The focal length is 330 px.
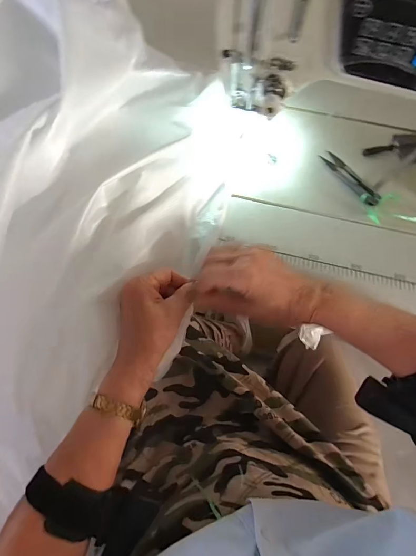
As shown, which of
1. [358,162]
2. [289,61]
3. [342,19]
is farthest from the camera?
[358,162]

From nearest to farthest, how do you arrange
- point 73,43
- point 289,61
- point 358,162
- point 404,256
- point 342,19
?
point 342,19 → point 289,61 → point 73,43 → point 404,256 → point 358,162

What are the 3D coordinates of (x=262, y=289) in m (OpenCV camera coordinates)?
(0.051, 0.011, 0.306)

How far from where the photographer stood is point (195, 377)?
20.27 inches

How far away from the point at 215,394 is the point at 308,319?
0.245 metres

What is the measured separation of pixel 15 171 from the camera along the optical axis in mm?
298

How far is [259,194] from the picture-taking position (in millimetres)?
420

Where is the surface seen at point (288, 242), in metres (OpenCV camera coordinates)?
(0.096, -0.043, 0.390)

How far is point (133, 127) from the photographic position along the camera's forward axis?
403 mm

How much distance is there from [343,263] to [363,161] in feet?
0.517

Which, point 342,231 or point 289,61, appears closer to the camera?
point 289,61

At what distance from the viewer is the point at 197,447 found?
1.351 ft

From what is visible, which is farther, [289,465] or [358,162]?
[358,162]

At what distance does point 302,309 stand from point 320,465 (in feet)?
0.720

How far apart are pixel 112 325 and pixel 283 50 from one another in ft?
1.010

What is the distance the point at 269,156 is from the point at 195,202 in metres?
0.138

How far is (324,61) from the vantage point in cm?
29.3

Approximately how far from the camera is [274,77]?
0.313m

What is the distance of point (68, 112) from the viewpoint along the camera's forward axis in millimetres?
336

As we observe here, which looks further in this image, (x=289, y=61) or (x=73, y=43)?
(x=73, y=43)

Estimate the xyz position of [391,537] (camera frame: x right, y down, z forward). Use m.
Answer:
(0.122, 0.172, 0.216)

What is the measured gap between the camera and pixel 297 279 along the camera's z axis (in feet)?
1.068

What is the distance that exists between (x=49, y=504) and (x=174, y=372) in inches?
10.72
